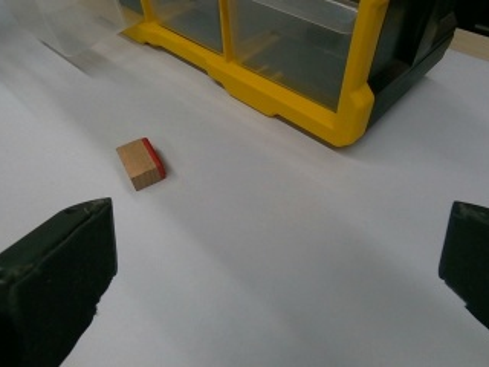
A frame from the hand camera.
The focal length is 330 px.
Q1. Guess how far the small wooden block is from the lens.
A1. 236 mm

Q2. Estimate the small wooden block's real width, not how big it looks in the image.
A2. 23 mm

